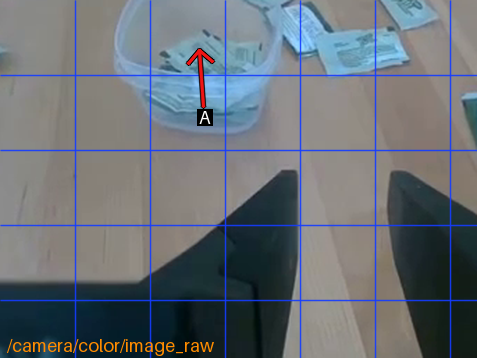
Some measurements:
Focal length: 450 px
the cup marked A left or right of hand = left
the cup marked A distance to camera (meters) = 0.251
